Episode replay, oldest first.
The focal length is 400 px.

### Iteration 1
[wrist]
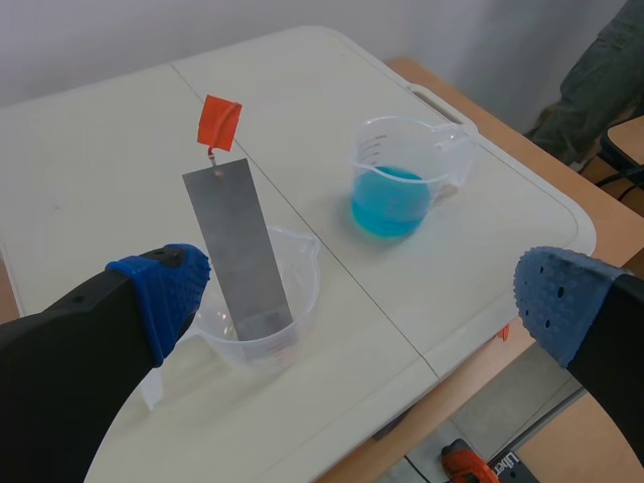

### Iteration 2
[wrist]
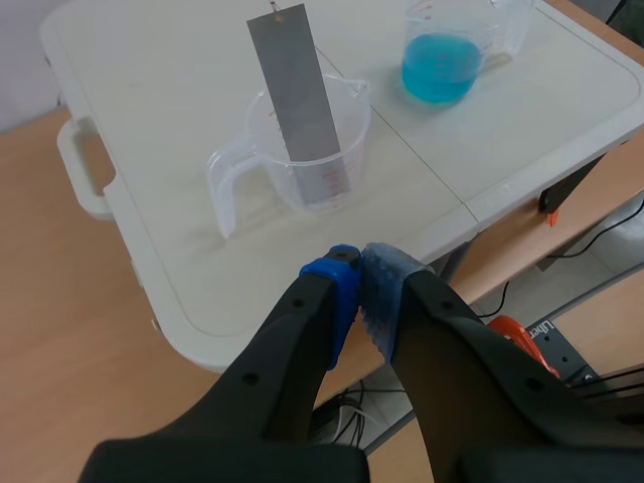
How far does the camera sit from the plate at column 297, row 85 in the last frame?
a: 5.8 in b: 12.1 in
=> b
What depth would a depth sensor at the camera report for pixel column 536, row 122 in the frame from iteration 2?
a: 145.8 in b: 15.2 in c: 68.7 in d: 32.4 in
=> b
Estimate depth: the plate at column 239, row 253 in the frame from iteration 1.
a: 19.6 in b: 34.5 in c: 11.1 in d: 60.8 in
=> c
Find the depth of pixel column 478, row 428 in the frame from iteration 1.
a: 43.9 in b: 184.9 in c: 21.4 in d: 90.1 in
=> a
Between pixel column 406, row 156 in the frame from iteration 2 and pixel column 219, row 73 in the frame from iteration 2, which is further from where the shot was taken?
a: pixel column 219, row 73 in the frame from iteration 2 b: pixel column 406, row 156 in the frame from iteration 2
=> a
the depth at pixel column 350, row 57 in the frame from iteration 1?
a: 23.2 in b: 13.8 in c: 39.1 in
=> a
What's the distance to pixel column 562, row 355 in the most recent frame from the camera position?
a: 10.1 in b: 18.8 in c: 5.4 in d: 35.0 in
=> b
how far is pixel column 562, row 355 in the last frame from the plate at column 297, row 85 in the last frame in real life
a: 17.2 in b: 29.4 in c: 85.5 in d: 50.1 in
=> a
